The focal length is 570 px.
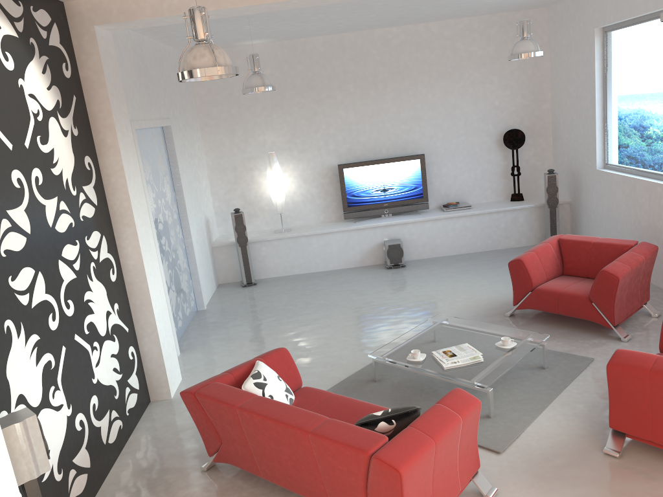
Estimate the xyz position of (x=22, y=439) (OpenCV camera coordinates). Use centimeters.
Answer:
(-155, 96, 289)

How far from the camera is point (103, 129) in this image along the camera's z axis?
477 cm

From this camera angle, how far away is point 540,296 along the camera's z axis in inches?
231

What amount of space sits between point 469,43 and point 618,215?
3.44 metres

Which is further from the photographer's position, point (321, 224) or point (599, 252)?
point (321, 224)

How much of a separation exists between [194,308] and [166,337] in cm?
227

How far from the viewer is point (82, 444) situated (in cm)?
395

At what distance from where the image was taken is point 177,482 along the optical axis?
4.09 meters

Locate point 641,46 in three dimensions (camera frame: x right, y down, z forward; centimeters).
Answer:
(354, -230, 655)

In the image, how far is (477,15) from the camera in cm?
863

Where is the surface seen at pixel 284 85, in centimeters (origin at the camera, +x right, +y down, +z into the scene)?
(-72, -251, 885)

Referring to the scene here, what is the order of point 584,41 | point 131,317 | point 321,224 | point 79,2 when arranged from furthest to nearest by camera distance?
point 321,224, point 584,41, point 131,317, point 79,2

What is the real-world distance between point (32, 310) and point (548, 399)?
3783 millimetres

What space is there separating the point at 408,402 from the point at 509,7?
6.10m

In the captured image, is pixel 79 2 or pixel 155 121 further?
pixel 155 121

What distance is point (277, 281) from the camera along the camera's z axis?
8713mm

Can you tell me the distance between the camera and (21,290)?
3438 millimetres

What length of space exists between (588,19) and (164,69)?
5504mm

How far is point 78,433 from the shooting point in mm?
3908

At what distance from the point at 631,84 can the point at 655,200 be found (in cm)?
149

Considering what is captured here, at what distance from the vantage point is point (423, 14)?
776 centimetres

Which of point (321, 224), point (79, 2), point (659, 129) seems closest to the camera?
point (79, 2)

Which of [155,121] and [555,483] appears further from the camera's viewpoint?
[155,121]
